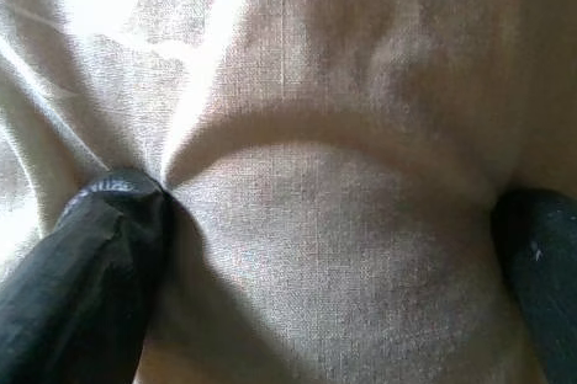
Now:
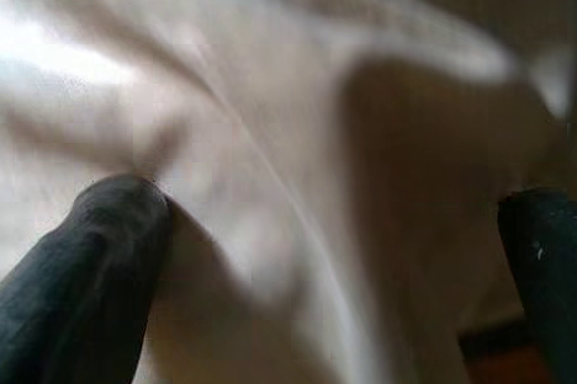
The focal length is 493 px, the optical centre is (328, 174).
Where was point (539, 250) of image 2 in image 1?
on the gripper
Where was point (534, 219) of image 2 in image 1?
on the gripper
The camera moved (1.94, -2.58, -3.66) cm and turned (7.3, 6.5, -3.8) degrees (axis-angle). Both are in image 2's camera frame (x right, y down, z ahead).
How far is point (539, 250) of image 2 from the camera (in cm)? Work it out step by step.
Match in image 1: it moves with the camera, so can't triangulate
Depth by eye: about 8.3 cm
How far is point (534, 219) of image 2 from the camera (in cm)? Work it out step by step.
Match in image 1: it moves with the camera, so can't triangulate
Depth by eye: about 8.1 cm
